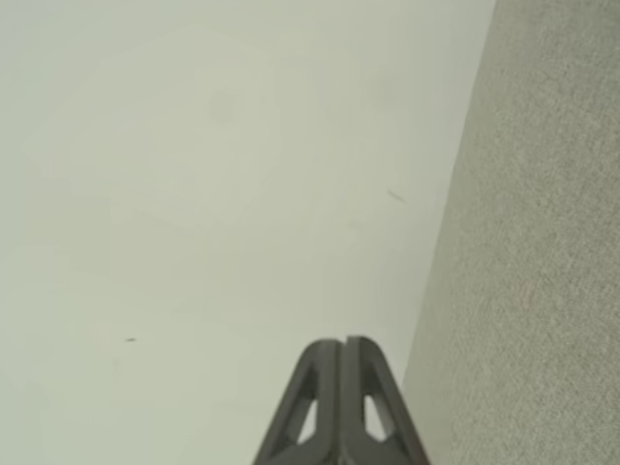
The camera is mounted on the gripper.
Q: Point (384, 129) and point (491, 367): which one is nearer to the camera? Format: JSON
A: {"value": "point (491, 367)"}
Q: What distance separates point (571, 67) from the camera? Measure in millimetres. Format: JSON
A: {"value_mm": 301}
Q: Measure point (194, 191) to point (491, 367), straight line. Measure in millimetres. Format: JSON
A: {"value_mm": 359}
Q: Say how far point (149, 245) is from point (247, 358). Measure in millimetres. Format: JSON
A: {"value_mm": 146}
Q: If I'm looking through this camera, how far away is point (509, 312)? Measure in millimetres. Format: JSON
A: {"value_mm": 320}
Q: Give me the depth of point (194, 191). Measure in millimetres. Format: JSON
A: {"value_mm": 610}
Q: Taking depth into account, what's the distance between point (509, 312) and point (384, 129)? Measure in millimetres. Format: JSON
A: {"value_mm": 303}
